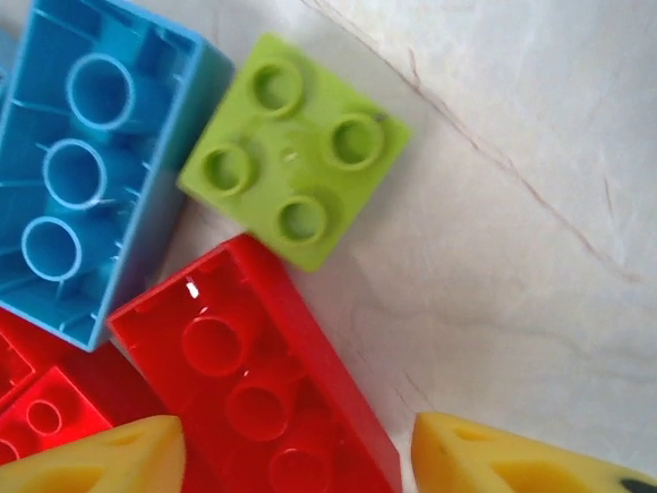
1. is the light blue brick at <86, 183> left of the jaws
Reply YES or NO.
YES.
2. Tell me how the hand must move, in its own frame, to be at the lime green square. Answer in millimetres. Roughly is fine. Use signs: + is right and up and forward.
-1, 57, 13
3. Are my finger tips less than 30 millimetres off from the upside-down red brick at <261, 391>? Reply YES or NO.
YES.
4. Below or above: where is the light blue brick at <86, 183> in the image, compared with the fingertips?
Above.
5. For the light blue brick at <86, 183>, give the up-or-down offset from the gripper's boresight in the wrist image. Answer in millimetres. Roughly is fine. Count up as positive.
49
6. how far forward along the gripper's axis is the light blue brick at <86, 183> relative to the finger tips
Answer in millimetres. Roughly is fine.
17
